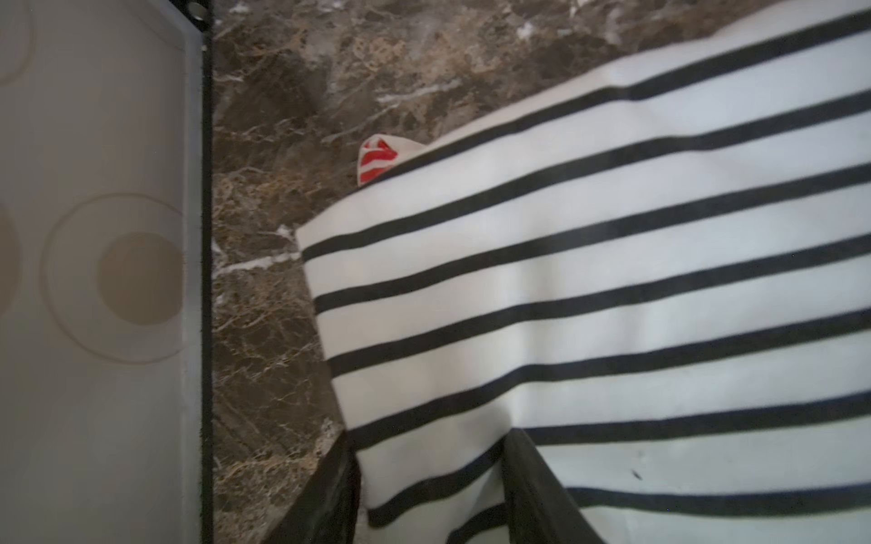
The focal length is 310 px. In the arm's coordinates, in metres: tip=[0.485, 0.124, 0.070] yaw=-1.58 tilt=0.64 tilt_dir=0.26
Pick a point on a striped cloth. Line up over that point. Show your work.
Striped cloth: at (600, 278)
Going straight down, the gripper lands at: (430, 446)
Gap right in the picture: about 0.052 m
Gap up in the picture: about 0.047 m
Picture right, in the arm's axes = (cos(yaw), sin(yaw)) = (cos(-1.58), sin(-1.58)) = (-0.009, -1.000)
Picture up, in the arm's axes = (-sin(yaw), cos(yaw)) = (1.000, -0.009)
Move = gap right * picture right + gap up * picture up = 0.052 * (-0.009, -1.000) + 0.047 * (1.000, -0.009) = (0.047, -0.052) m
New position = tip + move = (0.485, 0.124) + (0.047, -0.052) = (0.532, 0.072) m
Distance to move = sqrt(0.047^2 + (-0.052)^2) = 0.070 m
Lined up already (within 0.02 m)? 0.070 >= 0.02, so no
